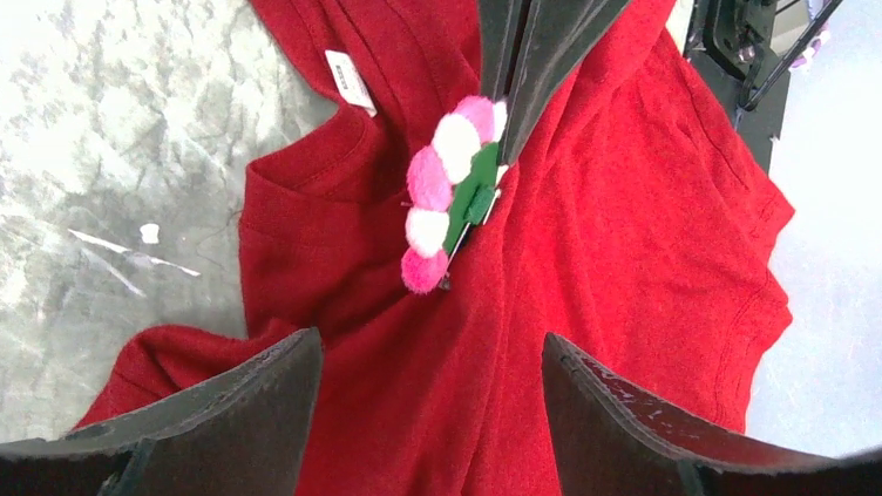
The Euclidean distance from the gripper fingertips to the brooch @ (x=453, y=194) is 1.8 inches.
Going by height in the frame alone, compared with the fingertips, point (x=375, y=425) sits lower.
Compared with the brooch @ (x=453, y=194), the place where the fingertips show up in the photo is lower.
